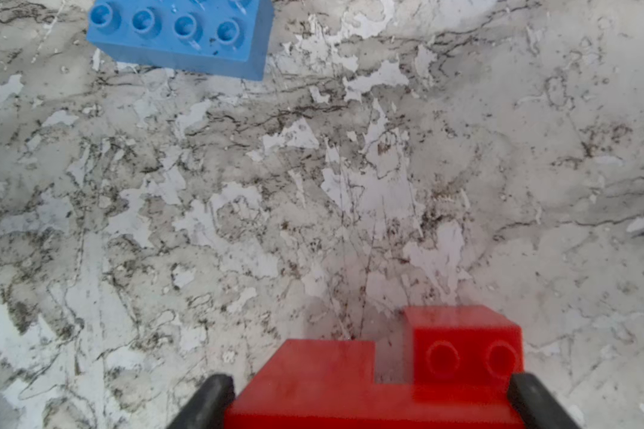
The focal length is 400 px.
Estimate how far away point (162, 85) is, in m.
0.169
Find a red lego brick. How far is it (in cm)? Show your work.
Pixel: (463, 343)
Opposite edges: (405, 350), (522, 347)
Span in the image = √((522 - 405)² + (350 - 347)²) = 117 px
Actual span ≈ 3.1 cm
Distance = focal length · actual span / span in the image = 400 · 3.1 / 117 = 10.6 cm
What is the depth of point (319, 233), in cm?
15.9
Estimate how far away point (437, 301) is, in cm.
15.4
